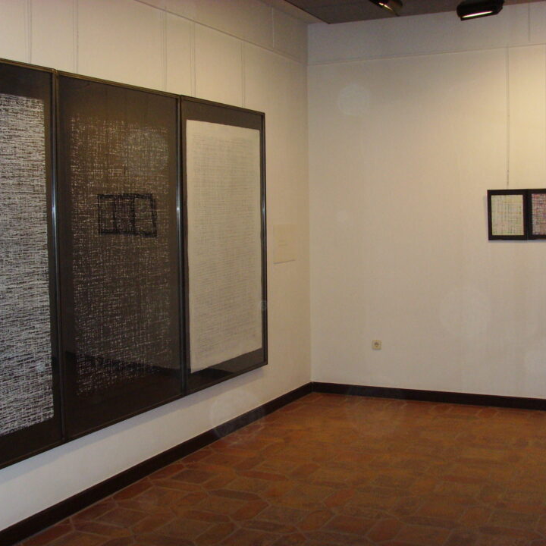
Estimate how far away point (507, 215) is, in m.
6.163
